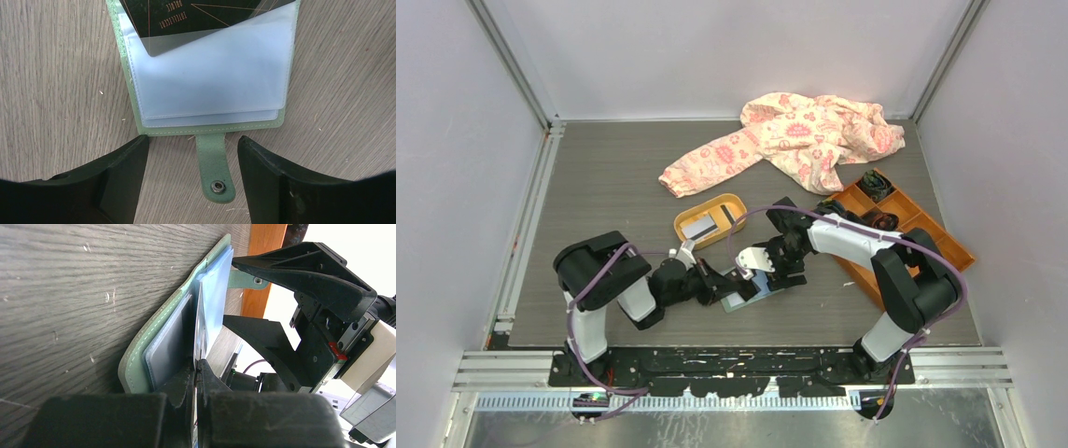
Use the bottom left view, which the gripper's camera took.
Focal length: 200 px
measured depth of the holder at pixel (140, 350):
9 centimeters
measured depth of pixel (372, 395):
12 centimeters
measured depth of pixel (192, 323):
14 centimeters
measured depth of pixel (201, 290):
13 centimeters
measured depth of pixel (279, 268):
18 centimeters
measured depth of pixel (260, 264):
19 centimeters
